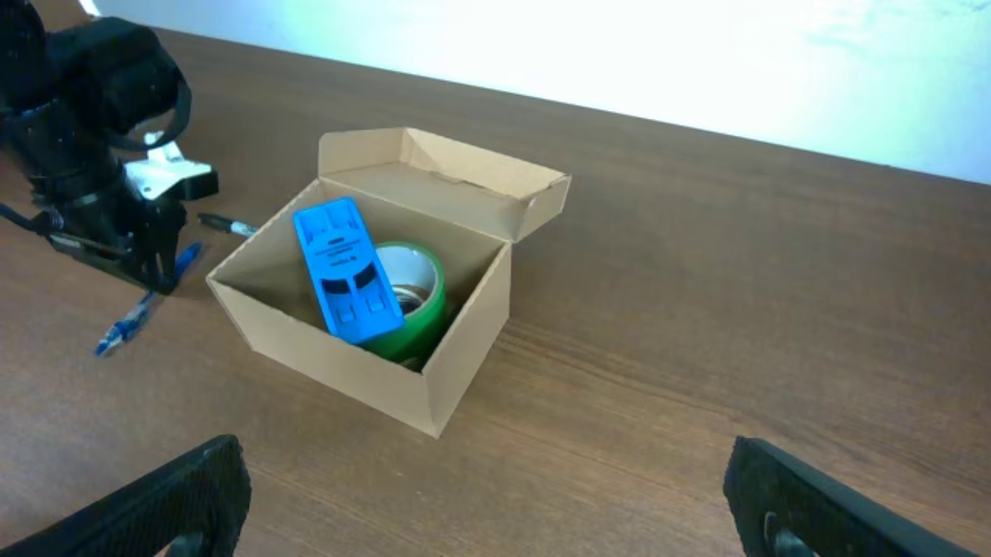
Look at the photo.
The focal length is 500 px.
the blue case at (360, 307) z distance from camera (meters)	0.372
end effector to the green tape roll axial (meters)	0.321
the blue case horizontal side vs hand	left
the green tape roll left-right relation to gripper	left
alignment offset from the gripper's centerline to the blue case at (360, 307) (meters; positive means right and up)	[-0.099, -0.104]
